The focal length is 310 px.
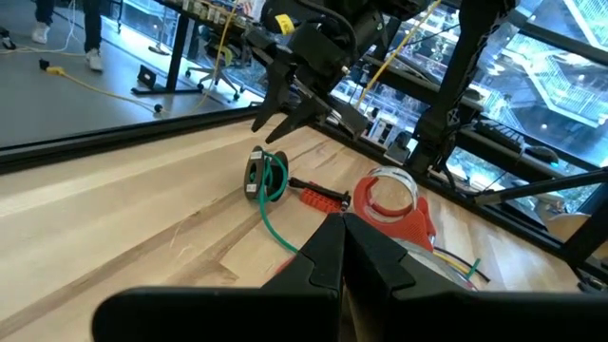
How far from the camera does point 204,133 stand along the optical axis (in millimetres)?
522

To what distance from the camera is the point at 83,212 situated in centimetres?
28.2

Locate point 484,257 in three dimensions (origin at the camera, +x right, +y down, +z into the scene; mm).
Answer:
(297, 140, 513)

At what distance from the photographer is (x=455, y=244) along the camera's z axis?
0.515 metres

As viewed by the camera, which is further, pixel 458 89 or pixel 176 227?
pixel 458 89

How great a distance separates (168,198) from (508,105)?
12.795 feet

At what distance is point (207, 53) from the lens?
340.4 centimetres

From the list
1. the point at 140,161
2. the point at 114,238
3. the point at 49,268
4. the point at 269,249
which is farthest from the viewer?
the point at 140,161

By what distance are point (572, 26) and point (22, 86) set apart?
4.639 metres

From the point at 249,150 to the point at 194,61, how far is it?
3528mm

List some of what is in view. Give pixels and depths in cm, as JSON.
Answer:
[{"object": "green coil", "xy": [267, 178], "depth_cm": 39.2}]

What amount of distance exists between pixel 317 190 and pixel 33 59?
10.357 ft

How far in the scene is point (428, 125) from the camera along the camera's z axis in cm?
67.8

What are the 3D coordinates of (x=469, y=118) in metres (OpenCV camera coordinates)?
(0.535, -0.184, 1.004)

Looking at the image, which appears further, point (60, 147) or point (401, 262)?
point (60, 147)

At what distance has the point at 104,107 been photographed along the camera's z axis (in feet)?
7.281

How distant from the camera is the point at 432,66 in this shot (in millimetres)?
1108

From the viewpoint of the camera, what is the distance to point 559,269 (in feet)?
1.955
